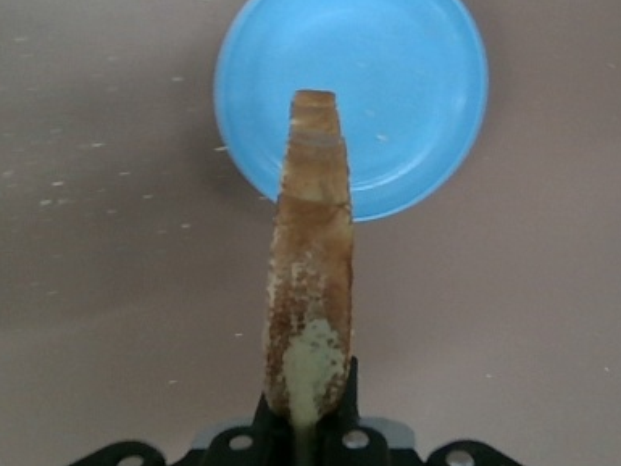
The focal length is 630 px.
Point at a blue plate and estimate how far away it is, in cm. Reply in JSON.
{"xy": [363, 26], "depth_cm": 45.8}
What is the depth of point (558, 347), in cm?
59.6
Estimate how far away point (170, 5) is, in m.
0.43
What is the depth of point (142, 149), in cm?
45.5
